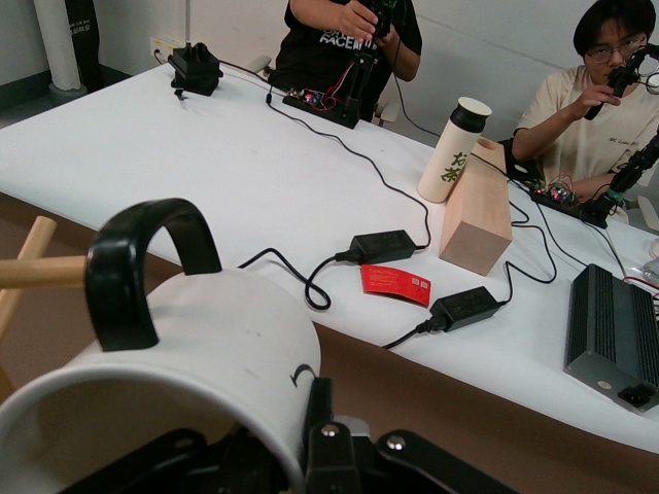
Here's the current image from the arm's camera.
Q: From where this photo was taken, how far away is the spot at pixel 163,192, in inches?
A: 26.2 in
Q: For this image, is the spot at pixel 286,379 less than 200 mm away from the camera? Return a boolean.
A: true
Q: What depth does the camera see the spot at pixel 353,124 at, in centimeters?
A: 102.9 cm
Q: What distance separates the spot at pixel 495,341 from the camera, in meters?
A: 0.625 m
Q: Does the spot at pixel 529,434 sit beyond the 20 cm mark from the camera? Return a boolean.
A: true
